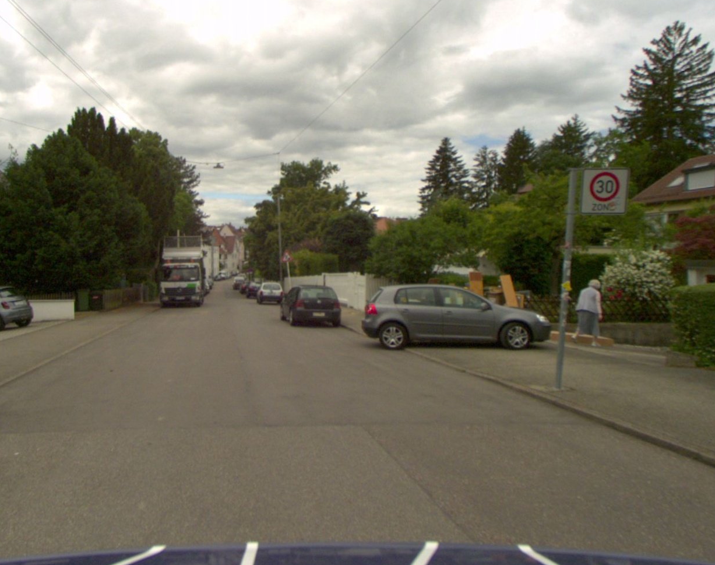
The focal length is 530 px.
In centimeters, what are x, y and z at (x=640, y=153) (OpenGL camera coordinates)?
(2775, 1323, -6125)

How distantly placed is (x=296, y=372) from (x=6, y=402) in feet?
15.0

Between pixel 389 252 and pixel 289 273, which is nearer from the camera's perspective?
pixel 389 252

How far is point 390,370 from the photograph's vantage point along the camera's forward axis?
387 inches

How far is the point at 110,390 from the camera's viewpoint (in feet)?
24.9

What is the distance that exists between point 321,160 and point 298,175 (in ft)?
11.3

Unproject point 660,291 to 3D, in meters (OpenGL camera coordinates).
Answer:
(8.07, -0.25, -16.79)

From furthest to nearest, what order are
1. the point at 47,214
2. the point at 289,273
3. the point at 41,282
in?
the point at 289,273 > the point at 41,282 > the point at 47,214

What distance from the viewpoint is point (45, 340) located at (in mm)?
13110

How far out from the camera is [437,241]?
2014cm

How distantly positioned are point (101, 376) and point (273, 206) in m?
47.8

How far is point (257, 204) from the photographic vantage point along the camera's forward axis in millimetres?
54703

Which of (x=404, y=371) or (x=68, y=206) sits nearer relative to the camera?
(x=404, y=371)

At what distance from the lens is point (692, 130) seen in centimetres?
6782

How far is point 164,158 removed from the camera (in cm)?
5733

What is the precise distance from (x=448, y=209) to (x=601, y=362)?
1071 inches

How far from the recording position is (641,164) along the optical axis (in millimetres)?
62581

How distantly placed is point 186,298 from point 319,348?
18.4 metres

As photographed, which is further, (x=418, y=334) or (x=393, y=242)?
(x=393, y=242)

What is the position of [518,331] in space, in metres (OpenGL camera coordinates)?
(3.25, -1.04, -12.36)

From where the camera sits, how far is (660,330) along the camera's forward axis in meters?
16.9

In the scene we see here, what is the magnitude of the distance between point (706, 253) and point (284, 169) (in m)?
47.7

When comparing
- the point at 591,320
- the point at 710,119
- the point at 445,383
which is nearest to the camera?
the point at 445,383
